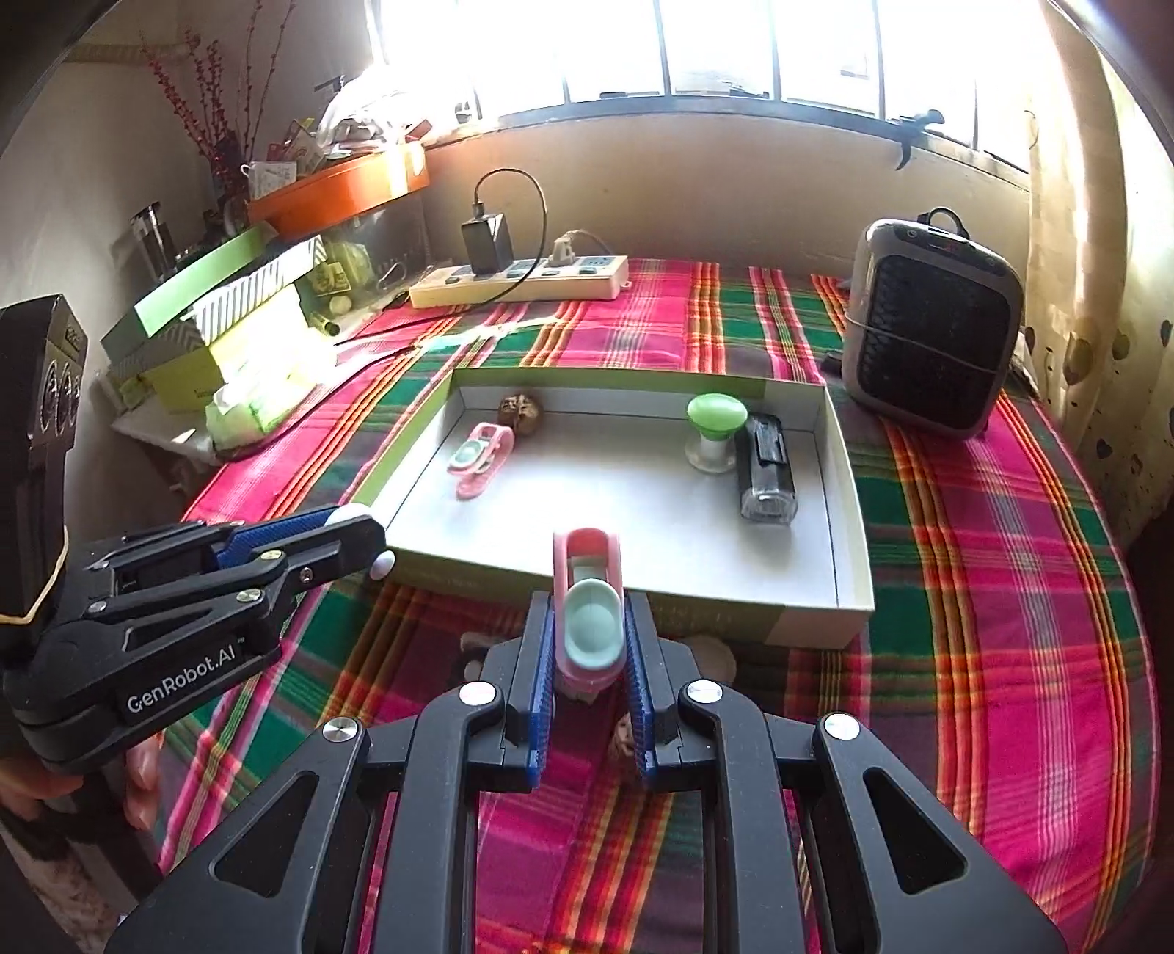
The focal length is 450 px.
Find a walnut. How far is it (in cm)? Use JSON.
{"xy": [519, 412], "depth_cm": 26.4}
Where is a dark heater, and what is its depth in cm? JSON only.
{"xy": [935, 310], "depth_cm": 18.8}
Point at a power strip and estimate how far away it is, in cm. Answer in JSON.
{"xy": [593, 276], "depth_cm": 41.1}
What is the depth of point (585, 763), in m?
0.148
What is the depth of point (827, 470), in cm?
21.9
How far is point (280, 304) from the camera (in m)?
0.411
